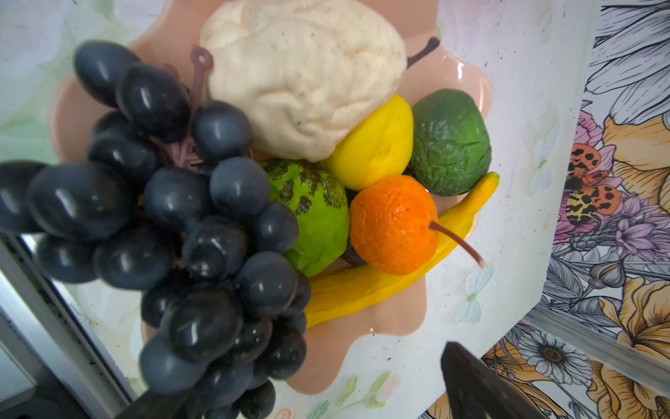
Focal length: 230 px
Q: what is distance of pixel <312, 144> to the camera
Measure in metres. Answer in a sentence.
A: From the lens, pixel <312, 144> is about 0.107 metres away.
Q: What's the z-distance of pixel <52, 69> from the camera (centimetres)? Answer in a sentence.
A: Measured from the camera, pixel <52, 69> is 11.3 centimetres away.
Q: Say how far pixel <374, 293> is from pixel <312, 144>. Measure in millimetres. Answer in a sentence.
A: The actual distance between pixel <374, 293> and pixel <312, 144> is close to 116 millimetres.
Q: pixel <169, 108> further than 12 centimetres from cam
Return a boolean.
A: False
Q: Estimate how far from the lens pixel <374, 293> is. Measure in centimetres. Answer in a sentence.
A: In camera coordinates, pixel <374, 293> has a depth of 17.6 centimetres.
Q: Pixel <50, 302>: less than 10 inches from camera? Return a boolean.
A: True
